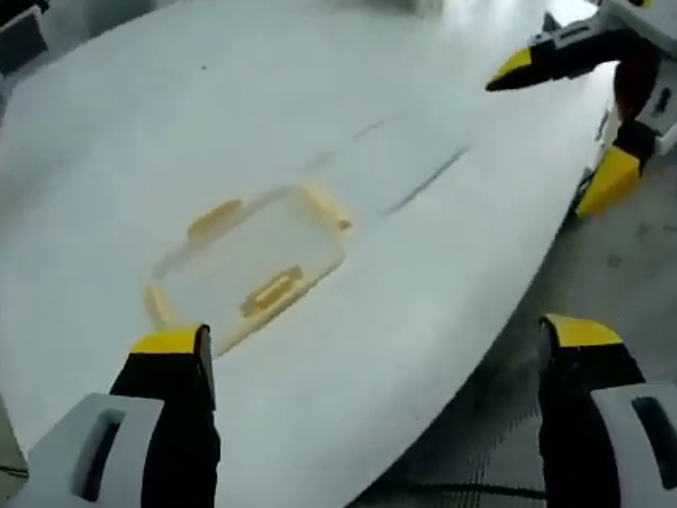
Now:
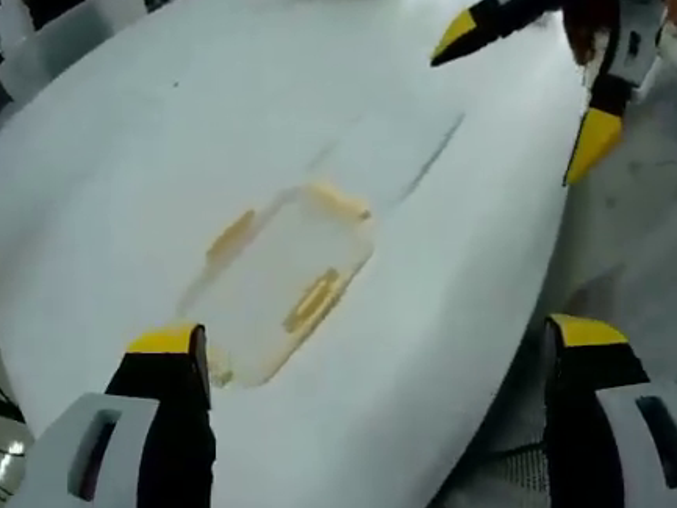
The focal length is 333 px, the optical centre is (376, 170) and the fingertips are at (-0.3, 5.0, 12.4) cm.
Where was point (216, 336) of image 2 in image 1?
[177, 304]
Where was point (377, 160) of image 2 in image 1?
[373, 175]
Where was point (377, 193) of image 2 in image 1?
[366, 205]
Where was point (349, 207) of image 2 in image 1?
[329, 213]
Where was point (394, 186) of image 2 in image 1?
[384, 202]
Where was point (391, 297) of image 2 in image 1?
[351, 306]
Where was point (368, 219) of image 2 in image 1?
[347, 229]
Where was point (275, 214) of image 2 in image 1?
[261, 208]
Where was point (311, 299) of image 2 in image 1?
[271, 291]
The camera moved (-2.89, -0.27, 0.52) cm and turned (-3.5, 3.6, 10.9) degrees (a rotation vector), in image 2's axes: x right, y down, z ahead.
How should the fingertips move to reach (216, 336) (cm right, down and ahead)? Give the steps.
In image 1: (177, 304)
Lens distortion: too large to triangulate
Depth by eye ≈ 22.7 cm
Right of the camera ≈ -13.2 cm
Down from the camera ≈ 13.7 cm
From the fingertips = (right, down, depth) - fingertips = (-13.2, 13.7, 22.7) - (-0.3, 5.0, 12.4) = (-12.9, 8.7, 10.3) cm
If I closed now, would that point be between the fingertips? no
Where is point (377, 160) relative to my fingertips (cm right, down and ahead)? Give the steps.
In image 1: (373, 175)
Lens distortion: small
With the camera's turn undone = (373, 175) rotated by (3.5, -3.6, -10.9) degrees = (351, 157)
Disparity in x = 351 - 377 = -26 px
Pixels from centre = 351 - 376 = -25 px
Depth = (focal length * move right - pixels from centre * move ahead) / disparity = (333 * (-2.89) - (-25) * 0.52) / (-26) = (-962.37 - (-13)) / (-26) = -949.37 / (-26) = 36.5 cm
Right of the camera = (x - centre x) * depth / focal length = (377 - 376) * 36.5 / 333 = 0.1 cm
Down from the camera = (y - centre y) * depth / focal length = (160 - 170) * 36.5 / 333 = -1.1 cm
From the fingertips = (right, down, depth) - fingertips = (0.1, -1.1, 36.5) - (-0.3, 5.0, 12.4) = (0.4, -6.1, 24.1) cm
If I closed now, would that point be between the fingertips? no
